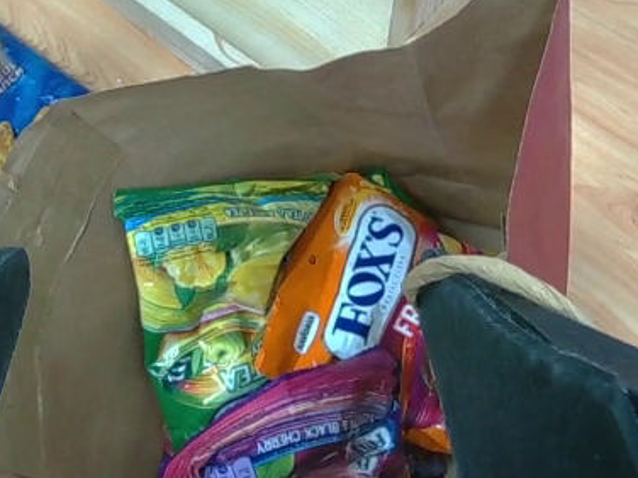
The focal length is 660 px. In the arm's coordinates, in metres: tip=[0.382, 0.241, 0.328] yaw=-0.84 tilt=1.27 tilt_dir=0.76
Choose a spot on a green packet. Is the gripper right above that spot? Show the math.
Green packet: at (209, 246)
Spot straight below the gripper: (272, 369)
Error right in the image ≈ -0.030 m
Error up in the image ≈ 0.058 m
Image right, in the arm's axes = (cos(yaw), sin(yaw)) = (cos(-0.84), sin(-0.84)) = (0.667, -0.745)
Image up, in the arm's axes = (-sin(yaw), cos(yaw)) = (0.745, 0.667)
Move = error right × image right + error up × image up = -0.030 × (0.667, -0.745) + 0.058 × (0.745, 0.667) = (0.023, 0.061) m
New position = tip + move = (0.382, 0.241) + (0.023, 0.061) = (0.405, 0.302) m
Distance to move = √(0.023² + 0.061²) = 0.065 m
Lined up (within 0.02 m)? 0.065 ≥ 0.02, so no
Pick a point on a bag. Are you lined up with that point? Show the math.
Bag: at (67, 421)
Spot straight below the gripper: (272, 369)
Error right in the image ≈ -0.084 m
Error up in the image ≈ -0.027 m
Image right, in the arm's axes = (cos(yaw), sin(yaw)) = (cos(-0.84), sin(-0.84)) = (0.667, -0.745)
Image up, in the arm's axes = (-sin(yaw), cos(yaw)) = (0.745, 0.667)
Move = error right × image right + error up × image up = -0.084 × (0.667, -0.745) + (-0.027) × (0.745, 0.667) = (-0.076, 0.045) m
New position = tip + move = (0.382, 0.241) + (-0.076, 0.045) = (0.306, 0.286) m
Distance to move = √((-0.076)² + 0.045²) = 0.088 m
Lined up (within 0.02 m)? 0.088 ≥ 0.02, so no
